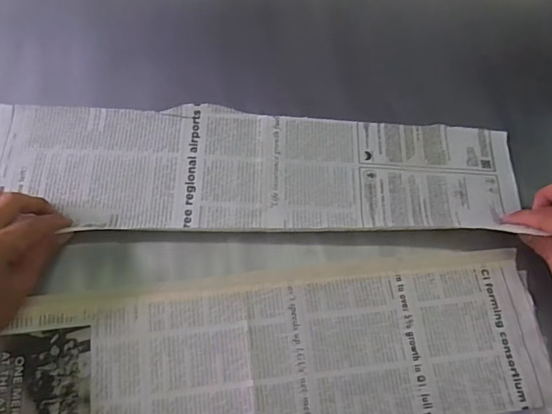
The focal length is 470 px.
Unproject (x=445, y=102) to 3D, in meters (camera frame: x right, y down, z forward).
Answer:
(0.192, -0.119, 0.535)

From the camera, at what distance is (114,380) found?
398 mm

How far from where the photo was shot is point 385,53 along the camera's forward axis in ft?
1.803

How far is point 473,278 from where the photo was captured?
45.6cm

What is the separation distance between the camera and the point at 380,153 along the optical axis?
49.3cm

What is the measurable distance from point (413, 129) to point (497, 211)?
12.0 cm

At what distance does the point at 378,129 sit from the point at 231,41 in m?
0.191

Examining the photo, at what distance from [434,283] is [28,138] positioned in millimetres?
430

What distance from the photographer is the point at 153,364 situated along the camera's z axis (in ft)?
1.325

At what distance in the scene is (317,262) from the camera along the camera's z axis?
448 mm

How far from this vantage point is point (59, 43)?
52.0 centimetres

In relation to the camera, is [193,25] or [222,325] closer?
[222,325]

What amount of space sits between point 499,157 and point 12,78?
52.9cm

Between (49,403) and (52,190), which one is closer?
(49,403)

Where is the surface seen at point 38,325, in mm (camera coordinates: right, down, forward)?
(-210, 104, 410)

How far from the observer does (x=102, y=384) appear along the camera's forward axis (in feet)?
1.301

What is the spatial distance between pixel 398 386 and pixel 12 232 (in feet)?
1.150

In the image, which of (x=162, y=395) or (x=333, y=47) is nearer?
(x=162, y=395)

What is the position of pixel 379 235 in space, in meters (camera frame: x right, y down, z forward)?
(0.101, 0.028, 0.459)

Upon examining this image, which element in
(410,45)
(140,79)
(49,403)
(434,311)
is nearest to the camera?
(49,403)

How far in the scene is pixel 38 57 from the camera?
1.669 ft

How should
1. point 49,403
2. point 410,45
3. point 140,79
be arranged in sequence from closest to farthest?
point 49,403, point 140,79, point 410,45

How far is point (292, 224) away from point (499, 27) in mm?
376
